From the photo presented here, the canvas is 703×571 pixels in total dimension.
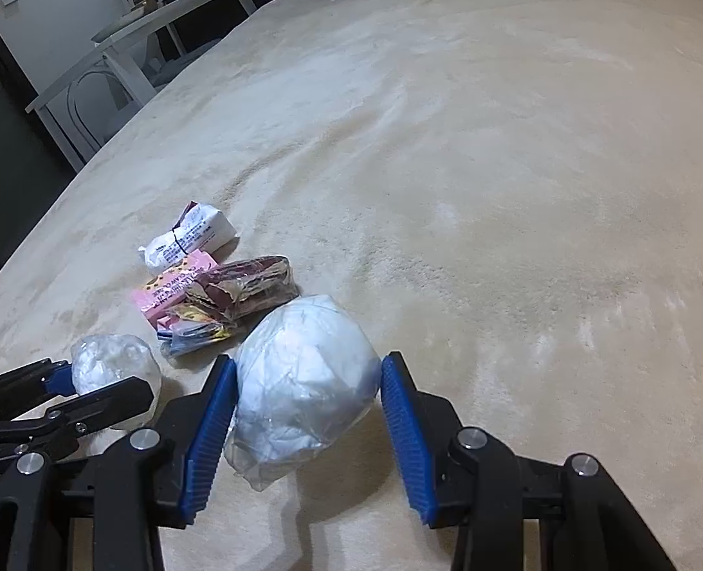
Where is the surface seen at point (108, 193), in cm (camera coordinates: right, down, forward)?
(-35.4, -13.4, 48.8)

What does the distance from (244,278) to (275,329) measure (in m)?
0.12

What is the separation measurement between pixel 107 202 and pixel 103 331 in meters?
0.27

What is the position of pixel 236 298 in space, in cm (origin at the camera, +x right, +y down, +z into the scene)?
(-6.5, 0.7, 21.7)

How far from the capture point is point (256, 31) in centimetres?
100.4

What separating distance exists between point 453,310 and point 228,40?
126.5 centimetres

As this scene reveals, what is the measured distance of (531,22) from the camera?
416 mm

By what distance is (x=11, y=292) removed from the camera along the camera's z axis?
0.41 metres

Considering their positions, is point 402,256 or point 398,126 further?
point 398,126

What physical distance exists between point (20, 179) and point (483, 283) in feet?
5.43

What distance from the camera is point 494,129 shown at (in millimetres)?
277

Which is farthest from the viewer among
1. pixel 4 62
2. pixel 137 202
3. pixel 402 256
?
pixel 4 62

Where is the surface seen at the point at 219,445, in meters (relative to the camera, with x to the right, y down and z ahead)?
(-0.033, 0.041, 0.091)

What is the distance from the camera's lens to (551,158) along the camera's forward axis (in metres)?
0.24

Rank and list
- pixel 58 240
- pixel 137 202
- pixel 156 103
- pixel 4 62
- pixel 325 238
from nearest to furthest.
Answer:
pixel 325 238 → pixel 137 202 → pixel 58 240 → pixel 156 103 → pixel 4 62

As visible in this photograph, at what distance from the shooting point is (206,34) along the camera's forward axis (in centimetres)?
160.7

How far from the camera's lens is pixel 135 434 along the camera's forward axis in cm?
7.5

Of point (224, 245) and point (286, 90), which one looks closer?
point (224, 245)

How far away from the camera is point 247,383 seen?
108 mm

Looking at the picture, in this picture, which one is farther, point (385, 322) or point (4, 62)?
point (4, 62)

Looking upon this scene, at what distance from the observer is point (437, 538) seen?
0.13 m

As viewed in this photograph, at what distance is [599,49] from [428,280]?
1.216 feet

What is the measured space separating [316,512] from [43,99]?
4.953 feet
